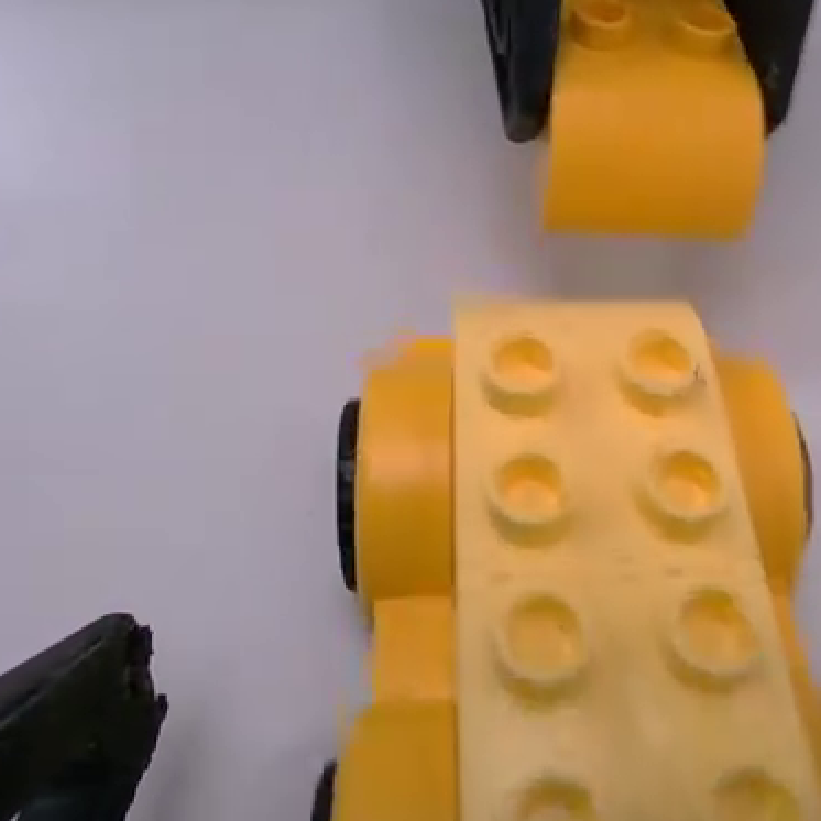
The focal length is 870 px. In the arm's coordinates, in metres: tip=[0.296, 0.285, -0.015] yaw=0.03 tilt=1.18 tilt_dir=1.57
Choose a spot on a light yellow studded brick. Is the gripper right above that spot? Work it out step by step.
Light yellow studded brick: at (595, 553)
Where the gripper would land: (530, 661)
Offset right in the picture ≈ 0.005 m
Offset up in the picture ≈ 0.006 m
Picture right, in the arm's axes = (cos(yaw), sin(yaw)) = (cos(0.03), sin(0.03)) = (1.000, 0.030)
Picture up, in the arm's axes = (-sin(yaw), cos(yaw)) = (-0.030, 1.000)
Move = offset right * picture right + offset up * picture up = 0.005 * (1.000, 0.030) + 0.006 * (-0.030, 1.000) = (0.005, 0.006) m
Goal = tip + move = (0.296, 0.285) + (0.005, 0.006) = (0.301, 0.291) m
Distance to move = sqrt(0.005^2 + 0.006^2) = 0.008 m
Lined up (within 0.02 m)? 0.008 < 0.02, so yes
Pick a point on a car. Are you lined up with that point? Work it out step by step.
Car: at (577, 465)
Where the gripper would land: (530, 661)
Offset right in the picture ≈ 0.005 m
Offset up in the picture ≈ 0.017 m
Picture right, in the arm's axes = (cos(yaw), sin(yaw)) = (cos(0.03), sin(0.03)) = (1.000, 0.030)
Picture up, in the arm's axes = (-sin(yaw), cos(yaw)) = (-0.030, 1.000)
Move = offset right * picture right + offset up * picture up = 0.005 * (1.000, 0.030) + 0.017 * (-0.030, 1.000) = (0.004, 0.017) m
Goal = tip + move = (0.296, 0.285) + (0.004, 0.017) = (0.300, 0.302) m
Distance to move = sqrt(0.004^2 + 0.017^2) = 0.017 m
Lined up (within 0.02 m)? 0.017 < 0.02, so yes
